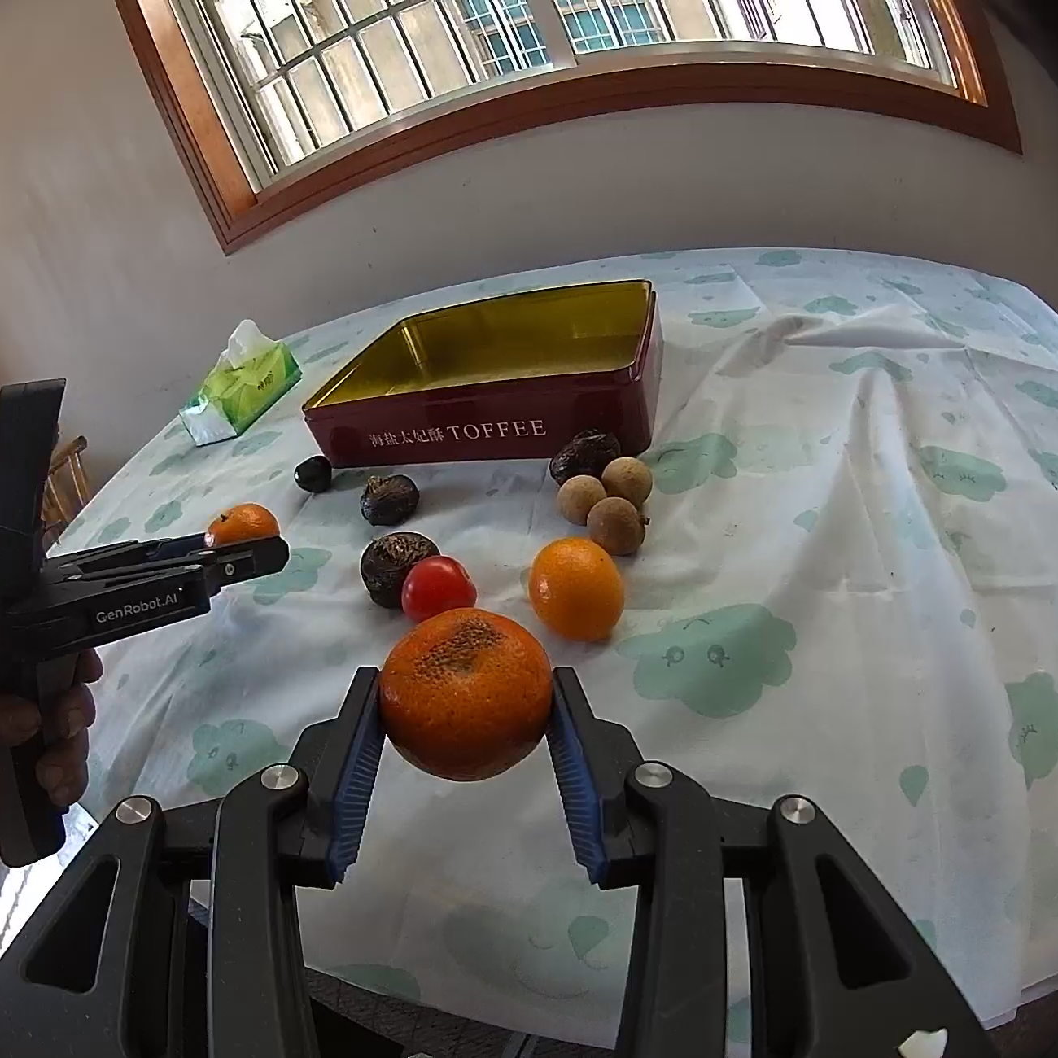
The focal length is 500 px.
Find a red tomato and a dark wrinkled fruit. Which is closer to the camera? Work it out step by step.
Red tomato: pixel (438, 585), depth ≈ 20.2 cm
Dark wrinkled fruit: pixel (388, 560), depth ≈ 22.6 cm
Comparison: 20.2 < 22.6
Closer: red tomato
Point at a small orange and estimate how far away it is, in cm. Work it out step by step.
Pixel: (574, 585)
Endpoints: (564, 637), (589, 540)
Size in the image = sqrt((589 - 564)^2 + (637 - 540)^2) = 100 px
Real size ≈ 3.7 cm
Depth = focal length * real size / size in the image = 500 * 3.7 / 100 = 18.5 cm
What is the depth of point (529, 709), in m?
0.104
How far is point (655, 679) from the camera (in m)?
0.160
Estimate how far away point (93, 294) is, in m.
1.061
